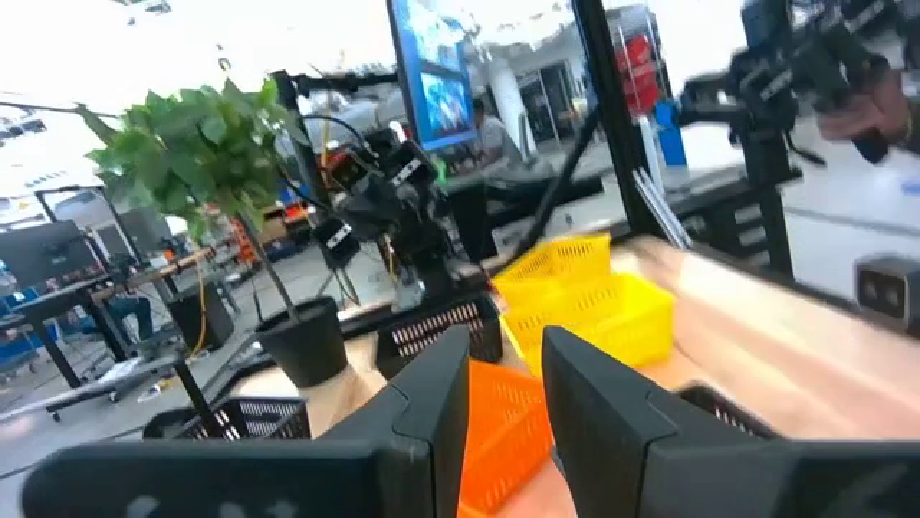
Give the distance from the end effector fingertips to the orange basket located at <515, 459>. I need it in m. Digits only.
0.293

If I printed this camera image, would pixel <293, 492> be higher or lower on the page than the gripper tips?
lower

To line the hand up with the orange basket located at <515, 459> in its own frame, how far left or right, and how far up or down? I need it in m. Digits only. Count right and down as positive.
(0.029, 0.216)

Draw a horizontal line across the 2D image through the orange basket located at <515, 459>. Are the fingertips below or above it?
above

